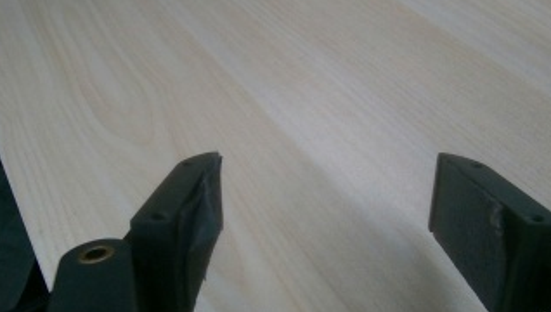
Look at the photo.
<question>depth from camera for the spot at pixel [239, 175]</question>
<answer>15.1 cm</answer>
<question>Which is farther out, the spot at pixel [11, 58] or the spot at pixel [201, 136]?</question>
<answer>The spot at pixel [11, 58]</answer>
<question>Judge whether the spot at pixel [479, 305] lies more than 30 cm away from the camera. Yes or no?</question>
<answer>No</answer>
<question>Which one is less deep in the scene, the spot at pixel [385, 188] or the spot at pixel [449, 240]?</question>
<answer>The spot at pixel [449, 240]</answer>
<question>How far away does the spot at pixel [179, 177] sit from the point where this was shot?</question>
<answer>8.5 cm</answer>
